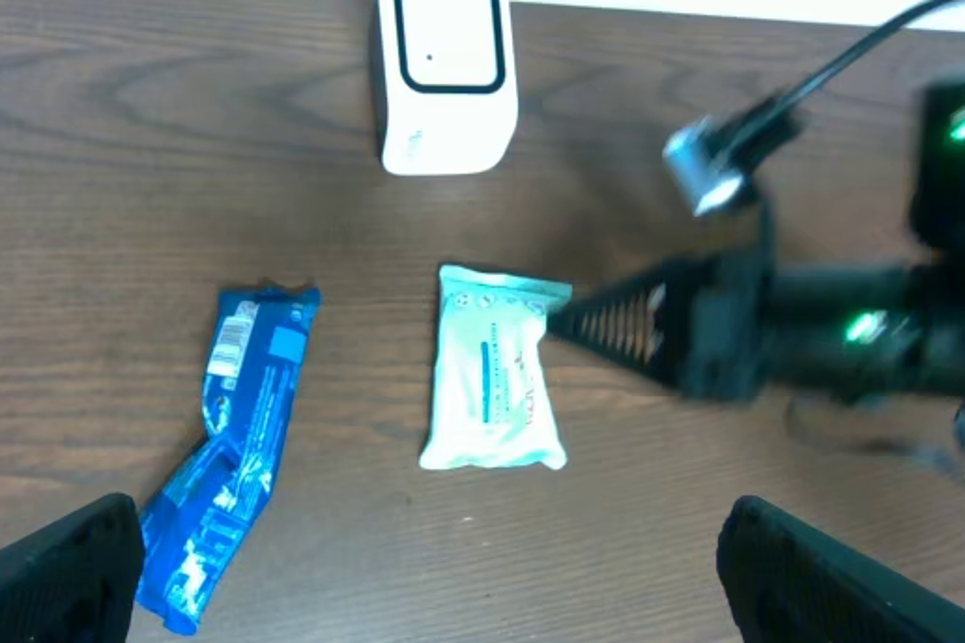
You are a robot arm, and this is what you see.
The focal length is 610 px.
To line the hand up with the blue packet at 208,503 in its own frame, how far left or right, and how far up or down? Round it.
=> 11 cm left, 15 cm down.
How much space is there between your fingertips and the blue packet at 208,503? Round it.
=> 25 cm.
